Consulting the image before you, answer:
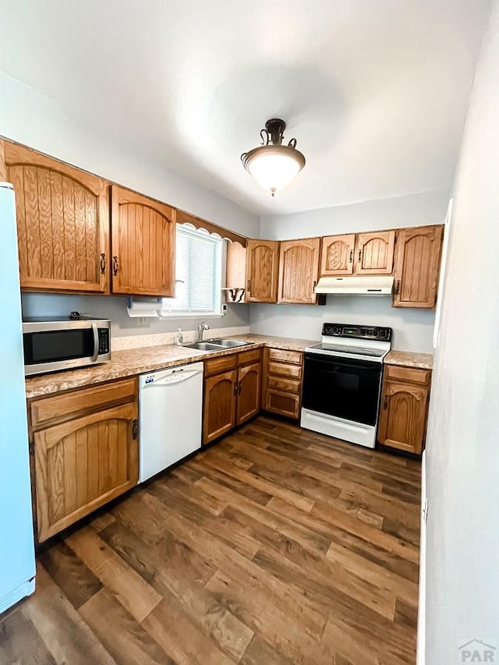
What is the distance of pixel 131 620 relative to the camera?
1.22m

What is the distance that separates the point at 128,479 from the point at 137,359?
865 mm

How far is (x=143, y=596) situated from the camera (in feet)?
4.32

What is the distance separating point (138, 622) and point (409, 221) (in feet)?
12.3

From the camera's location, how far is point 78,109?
1.78 metres

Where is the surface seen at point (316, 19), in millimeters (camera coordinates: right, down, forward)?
(282, -1327, 1146)

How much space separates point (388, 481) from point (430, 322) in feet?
5.48

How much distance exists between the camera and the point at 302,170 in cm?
243

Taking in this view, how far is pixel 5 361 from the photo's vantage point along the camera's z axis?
45.1 inches

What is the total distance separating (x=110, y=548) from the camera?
156 cm

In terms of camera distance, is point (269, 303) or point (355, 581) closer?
point (355, 581)

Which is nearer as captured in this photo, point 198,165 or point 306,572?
point 306,572

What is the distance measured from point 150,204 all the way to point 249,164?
3.05 feet

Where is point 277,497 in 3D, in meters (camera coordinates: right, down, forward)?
(0.21, 1.23, 2.02)

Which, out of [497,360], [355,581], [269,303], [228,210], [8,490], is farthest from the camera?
[269,303]

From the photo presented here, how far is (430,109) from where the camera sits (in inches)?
64.0

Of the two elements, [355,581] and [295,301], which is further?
[295,301]

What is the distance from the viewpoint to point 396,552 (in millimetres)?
1612

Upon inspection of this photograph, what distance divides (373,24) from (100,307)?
2.32 metres

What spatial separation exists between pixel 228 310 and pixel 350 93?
2524 mm

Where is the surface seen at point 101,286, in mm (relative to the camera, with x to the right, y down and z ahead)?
(-1045, -325, 1915)

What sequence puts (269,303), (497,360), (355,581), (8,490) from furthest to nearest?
(269,303), (355,581), (8,490), (497,360)

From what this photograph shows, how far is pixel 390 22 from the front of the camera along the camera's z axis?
1.14m
